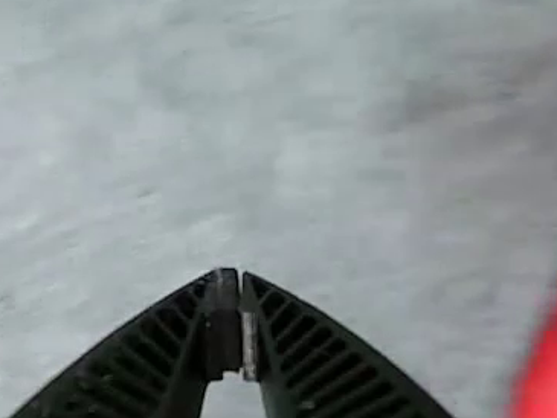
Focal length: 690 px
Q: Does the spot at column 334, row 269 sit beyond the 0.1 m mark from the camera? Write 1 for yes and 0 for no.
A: 1
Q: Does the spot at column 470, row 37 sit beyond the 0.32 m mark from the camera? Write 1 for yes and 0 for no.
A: 0
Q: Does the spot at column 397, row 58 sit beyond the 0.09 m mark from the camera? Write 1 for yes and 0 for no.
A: 1
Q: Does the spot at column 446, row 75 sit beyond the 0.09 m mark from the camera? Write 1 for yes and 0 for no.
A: 1
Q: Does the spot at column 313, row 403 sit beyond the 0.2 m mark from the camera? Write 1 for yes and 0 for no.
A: 0
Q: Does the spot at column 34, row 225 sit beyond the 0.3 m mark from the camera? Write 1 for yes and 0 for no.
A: 0
